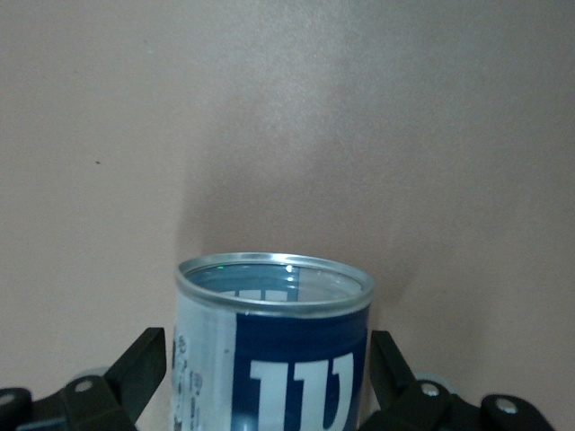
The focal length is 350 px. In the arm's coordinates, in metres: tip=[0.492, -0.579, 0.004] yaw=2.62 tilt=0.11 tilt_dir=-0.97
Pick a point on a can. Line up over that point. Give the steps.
Can: pixel (270, 331)
Where the gripper would land: (268, 350)
Offset right in the image ≈ 0.012 m
Offset up in the image ≈ 0.033 m
Image right, in the arm's axes = (cos(yaw), sin(yaw)) = (cos(2.62), sin(2.62)) = (-0.867, 0.498)
Image up, in the arm's axes = (-sin(yaw), cos(yaw)) = (-0.498, -0.867)
Move = offset right × image right + offset up × image up = 0.012 × (-0.867, 0.498) + 0.033 × (-0.498, -0.867) = (-0.027, -0.023) m
Goal = tip + move = (0.492, -0.579) + (-0.027, -0.023) = (0.465, -0.602) m
Distance to move = √((-0.027)² + (-0.023)²) = 0.035 m
Lined up before moving (within 0.02 m)? 0.035 ≥ 0.02, so no
